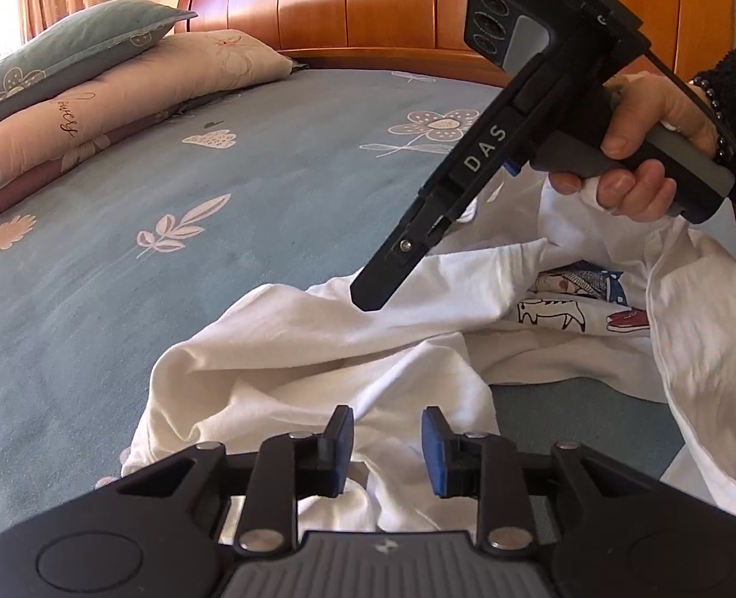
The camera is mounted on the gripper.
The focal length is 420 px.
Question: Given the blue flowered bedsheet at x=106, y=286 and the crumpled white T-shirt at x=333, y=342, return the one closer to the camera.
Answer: the crumpled white T-shirt

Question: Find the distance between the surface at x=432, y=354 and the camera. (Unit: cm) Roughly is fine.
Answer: 16 centimetres

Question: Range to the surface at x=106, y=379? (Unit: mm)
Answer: 253 millimetres

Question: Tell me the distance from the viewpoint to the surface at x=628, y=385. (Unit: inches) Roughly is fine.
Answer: 9 inches

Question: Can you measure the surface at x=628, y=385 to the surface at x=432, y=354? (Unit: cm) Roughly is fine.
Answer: 15 centimetres

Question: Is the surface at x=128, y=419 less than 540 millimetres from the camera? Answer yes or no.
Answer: yes

